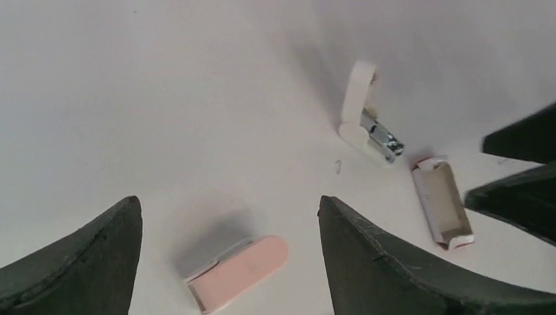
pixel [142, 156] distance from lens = 0.29m.
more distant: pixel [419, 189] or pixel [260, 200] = Pixel [419, 189].
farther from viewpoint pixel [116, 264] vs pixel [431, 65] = Pixel [431, 65].
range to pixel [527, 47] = 0.54m.
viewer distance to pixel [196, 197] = 0.30m.
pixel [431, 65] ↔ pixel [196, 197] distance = 0.29m.
